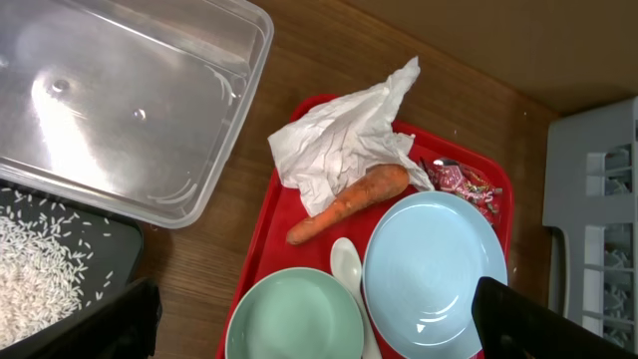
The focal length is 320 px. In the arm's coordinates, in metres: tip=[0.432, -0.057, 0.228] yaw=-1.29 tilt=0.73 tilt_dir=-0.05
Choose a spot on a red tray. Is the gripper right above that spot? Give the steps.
Red tray: at (273, 255)
Where the gripper would land: (250, 265)
Gap right in the picture ≈ 0.022 m
Gap up in the picture ≈ 0.009 m
Picture right, in the arm's axes = (cos(yaw), sin(yaw)) = (cos(-1.29), sin(-1.29)) = (0.277, -0.961)
Picture up, in the arm's axes = (-sin(yaw), cos(yaw)) = (0.961, 0.277)
Move = gap right × picture right + gap up × picture up = 0.022 × (0.277, -0.961) + 0.009 × (0.961, 0.277) = (0.015, -0.019) m
Target = tip + move = (0.432, -0.057) + (0.015, -0.019) = (0.447, -0.076) m
Length of the move = √(0.015² + (-0.019)²) = 0.024 m
Lined up (within 0.02 m)? 0.024 ≥ 0.02, so no
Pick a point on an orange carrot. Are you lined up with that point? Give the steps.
Orange carrot: at (382, 183)
Where the gripper would land: (250, 265)
Gap right in the picture ≈ 0.127 m
Gap up in the picture ≈ 0.082 m
Picture right, in the arm's axes = (cos(yaw), sin(yaw)) = (cos(-1.29), sin(-1.29)) = (0.277, -0.961)
Picture up, in the arm's axes = (-sin(yaw), cos(yaw)) = (0.961, 0.277)
Move = gap right × picture right + gap up × picture up = 0.127 × (0.277, -0.961) + 0.082 × (0.961, 0.277) = (0.114, -0.099) m
Target = tip + move = (0.432, -0.057) + (0.114, -0.099) = (0.546, -0.156) m
Length of the move = √(0.114² + (-0.099)²) = 0.151 m
Lined up (within 0.02 m)? 0.151 ≥ 0.02, so no
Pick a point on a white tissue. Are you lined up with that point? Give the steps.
White tissue: at (342, 140)
Where the gripper would land: (250, 265)
Gap right in the picture ≈ 0.086 m
Gap up in the picture ≈ 0.128 m
Picture right, in the arm's axes = (cos(yaw), sin(yaw)) = (cos(-1.29), sin(-1.29)) = (0.277, -0.961)
Picture up, in the arm's axes = (-sin(yaw), cos(yaw)) = (0.961, 0.277)
Move = gap right × picture right + gap up × picture up = 0.086 × (0.277, -0.961) + 0.128 × (0.961, 0.277) = (0.147, -0.047) m
Target = tip + move = (0.432, -0.057) + (0.147, -0.047) = (0.579, -0.104) m
Length of the move = √(0.147² + (-0.047)²) = 0.154 m
Lined up (within 0.02 m)? 0.154 ≥ 0.02, so no
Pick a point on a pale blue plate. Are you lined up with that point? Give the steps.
Pale blue plate: at (435, 249)
Where the gripper would land: (250, 265)
Gap right in the picture ≈ 0.210 m
Gap up in the picture ≈ 0.017 m
Picture right, in the arm's axes = (cos(yaw), sin(yaw)) = (cos(-1.29), sin(-1.29)) = (0.277, -0.961)
Picture up, in the arm's axes = (-sin(yaw), cos(yaw)) = (0.961, 0.277)
Move = gap right × picture right + gap up × picture up = 0.210 × (0.277, -0.961) + 0.017 × (0.961, 0.277) = (0.075, -0.197) m
Target = tip + move = (0.432, -0.057) + (0.075, -0.197) = (0.507, -0.254) m
Length of the move = √(0.075² + (-0.197)²) = 0.211 m
Lined up (within 0.02 m)? 0.211 ≥ 0.02, so no
